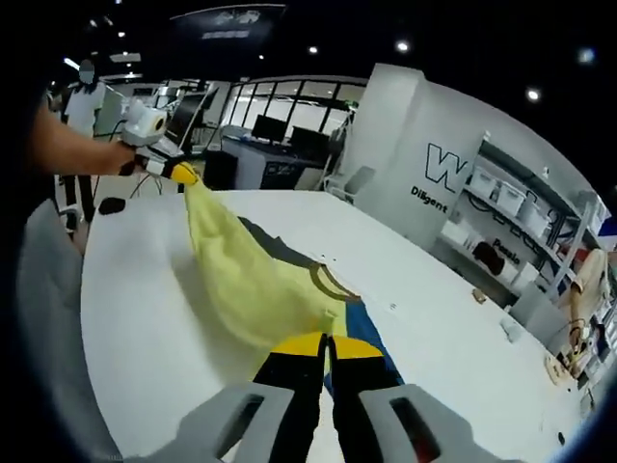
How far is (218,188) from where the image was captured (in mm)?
2488

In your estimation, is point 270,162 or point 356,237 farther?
point 270,162

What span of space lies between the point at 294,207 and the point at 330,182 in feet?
6.392

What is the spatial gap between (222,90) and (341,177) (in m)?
5.228

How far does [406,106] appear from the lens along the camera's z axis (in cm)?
195.1

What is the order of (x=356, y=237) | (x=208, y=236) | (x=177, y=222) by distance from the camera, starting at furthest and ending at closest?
1. (x=356, y=237)
2. (x=177, y=222)
3. (x=208, y=236)

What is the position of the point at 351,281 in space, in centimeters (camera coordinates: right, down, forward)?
(7.7, 9.7, 49.6)

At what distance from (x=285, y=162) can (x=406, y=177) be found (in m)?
1.531

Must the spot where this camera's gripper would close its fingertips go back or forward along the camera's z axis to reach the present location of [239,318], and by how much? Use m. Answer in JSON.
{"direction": "forward", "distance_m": 0.067}

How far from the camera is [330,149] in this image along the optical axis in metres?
2.519

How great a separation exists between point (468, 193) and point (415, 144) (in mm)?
921

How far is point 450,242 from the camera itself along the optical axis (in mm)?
1661

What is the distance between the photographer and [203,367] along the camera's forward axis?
19.7 centimetres

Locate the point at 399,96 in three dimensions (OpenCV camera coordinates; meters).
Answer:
(1.009, -1.846, 1.964)

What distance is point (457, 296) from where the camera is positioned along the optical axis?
625mm

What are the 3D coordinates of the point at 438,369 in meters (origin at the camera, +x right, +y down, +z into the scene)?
(0.244, 0.265, 0.308)

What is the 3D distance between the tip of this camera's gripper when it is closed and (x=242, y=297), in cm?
11.7

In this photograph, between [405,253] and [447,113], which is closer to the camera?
[405,253]

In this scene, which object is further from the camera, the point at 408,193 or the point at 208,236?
the point at 408,193

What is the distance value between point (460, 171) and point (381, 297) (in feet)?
7.711

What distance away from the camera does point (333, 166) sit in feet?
8.684

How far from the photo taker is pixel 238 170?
7.789ft

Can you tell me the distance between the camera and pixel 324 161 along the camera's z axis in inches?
105.11

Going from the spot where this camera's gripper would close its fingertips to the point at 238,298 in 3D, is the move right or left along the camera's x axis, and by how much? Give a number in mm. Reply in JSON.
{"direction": "left", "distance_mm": 98}

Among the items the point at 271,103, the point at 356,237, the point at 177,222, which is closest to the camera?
the point at 177,222

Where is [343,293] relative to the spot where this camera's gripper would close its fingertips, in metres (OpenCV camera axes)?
(0.040, 0.058, 0.309)

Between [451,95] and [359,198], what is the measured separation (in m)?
2.029
